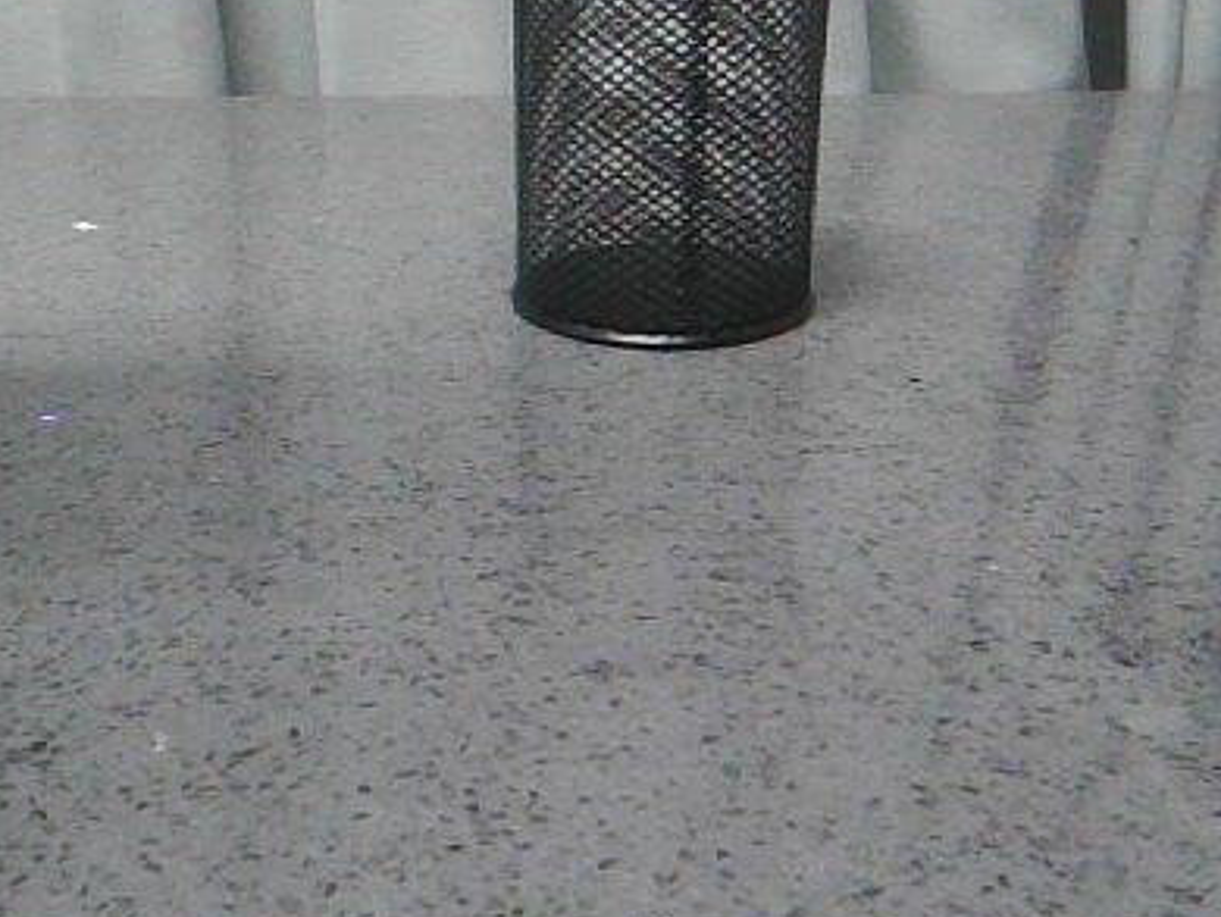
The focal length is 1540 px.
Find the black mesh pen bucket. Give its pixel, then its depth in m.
(684, 217), 0.371 m
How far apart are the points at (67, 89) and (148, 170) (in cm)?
5.1
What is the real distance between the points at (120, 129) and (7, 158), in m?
0.08
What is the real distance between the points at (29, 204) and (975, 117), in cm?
44.4
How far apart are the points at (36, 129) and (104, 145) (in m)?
0.06
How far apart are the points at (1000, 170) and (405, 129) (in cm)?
27.9
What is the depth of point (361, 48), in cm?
66.3
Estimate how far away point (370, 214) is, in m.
0.69
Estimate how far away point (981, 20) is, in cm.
69.9
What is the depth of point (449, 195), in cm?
69.1
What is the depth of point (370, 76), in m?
0.67
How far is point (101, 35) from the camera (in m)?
0.66
